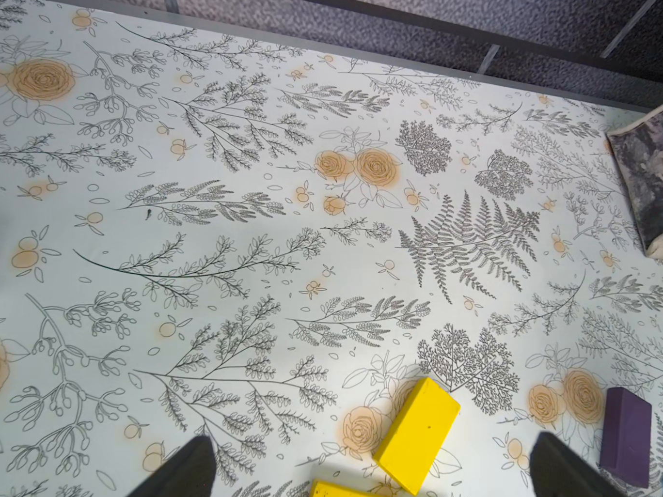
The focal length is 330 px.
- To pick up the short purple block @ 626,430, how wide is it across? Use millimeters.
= 35
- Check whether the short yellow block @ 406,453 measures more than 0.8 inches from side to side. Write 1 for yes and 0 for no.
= 1
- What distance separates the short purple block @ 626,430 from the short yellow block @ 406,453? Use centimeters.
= 18.1
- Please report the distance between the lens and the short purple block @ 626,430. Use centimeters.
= 25.1
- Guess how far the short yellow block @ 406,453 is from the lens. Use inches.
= 8.1
